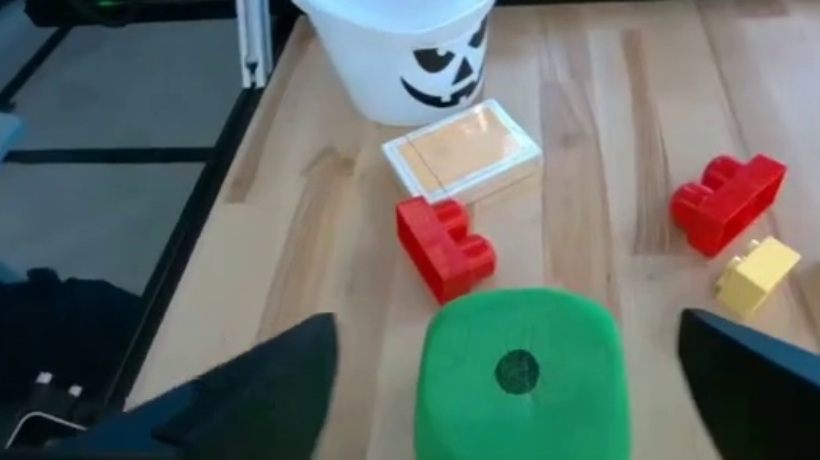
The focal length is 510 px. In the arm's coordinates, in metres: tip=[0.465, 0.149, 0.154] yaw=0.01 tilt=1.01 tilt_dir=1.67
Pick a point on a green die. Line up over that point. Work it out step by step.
Green die: pixel (522, 398)
Spot straight below the gripper: (535, 450)
Error right in the picture ≈ -0.004 m
Error up in the picture ≈ 0.019 m
Picture right, in the arm's axes = (cos(yaw), sin(yaw)) = (cos(0.01), sin(0.01)) = (1.000, 0.010)
Picture up, in the arm's axes = (-sin(yaw), cos(yaw)) = (-0.010, 1.000)
Move = error right × picture right + error up × picture up = -0.004 × (1.000, 0.010) + 0.019 × (-0.010, 1.000) = (-0.004, 0.019) m
Goal = tip + move = (0.465, 0.149) + (-0.004, 0.019) = (0.461, 0.168) m
Distance to move = √((-0.004)² + 0.019²) = 0.019 m
Lined up before the move (within 0.02 m)? 0.019 < 0.02, so yes
